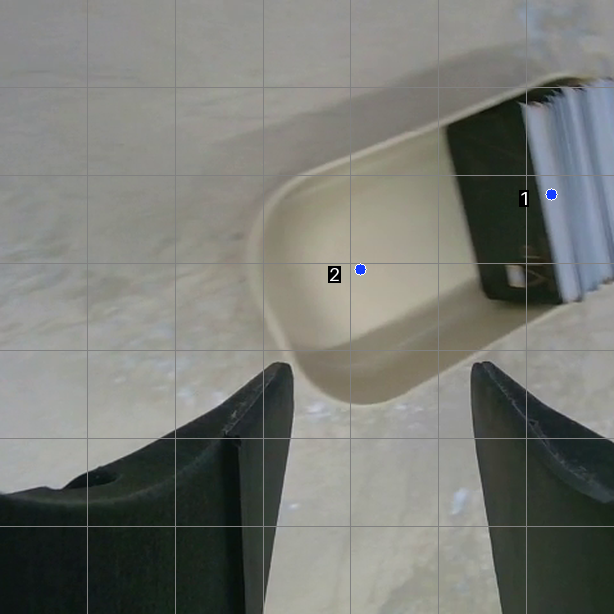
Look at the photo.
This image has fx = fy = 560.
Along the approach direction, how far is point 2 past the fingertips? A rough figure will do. Close to 103 mm.
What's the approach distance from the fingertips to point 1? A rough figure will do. Roughly 105 mm ahead of the tips.
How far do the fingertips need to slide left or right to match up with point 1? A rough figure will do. For point 1: 71 mm to the right.
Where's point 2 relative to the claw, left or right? Pretty sure it's left.
